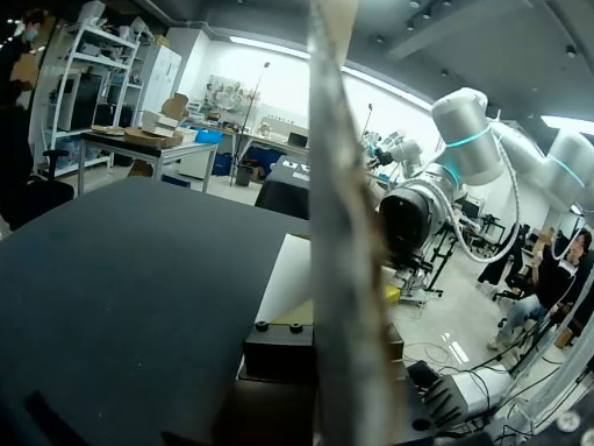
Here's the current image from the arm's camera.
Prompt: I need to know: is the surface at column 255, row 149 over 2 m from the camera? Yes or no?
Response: yes

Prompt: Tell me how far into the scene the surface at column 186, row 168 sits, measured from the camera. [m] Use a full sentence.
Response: The depth of the surface at column 186, row 168 is 3.24 m.

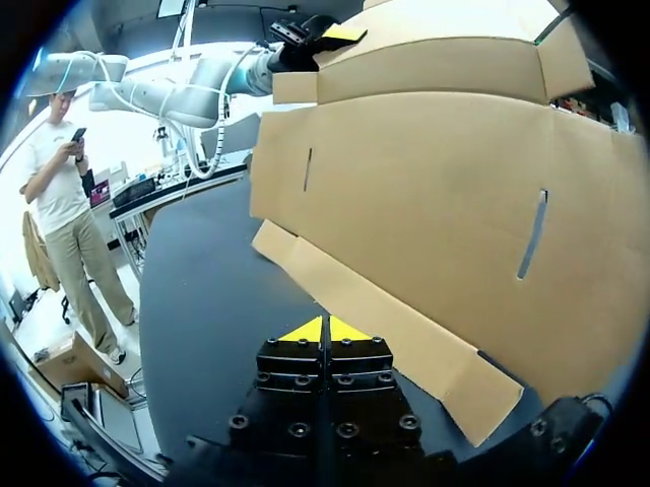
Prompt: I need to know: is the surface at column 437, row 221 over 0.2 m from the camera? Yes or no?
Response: no

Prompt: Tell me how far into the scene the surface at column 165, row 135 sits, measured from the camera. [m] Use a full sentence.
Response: The depth of the surface at column 165, row 135 is 1.53 m.

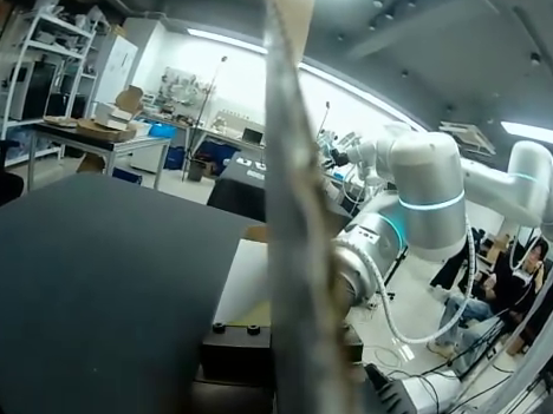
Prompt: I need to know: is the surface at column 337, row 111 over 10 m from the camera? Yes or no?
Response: no

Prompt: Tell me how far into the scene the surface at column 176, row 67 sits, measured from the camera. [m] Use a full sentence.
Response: The depth of the surface at column 176, row 67 is 3.94 m.

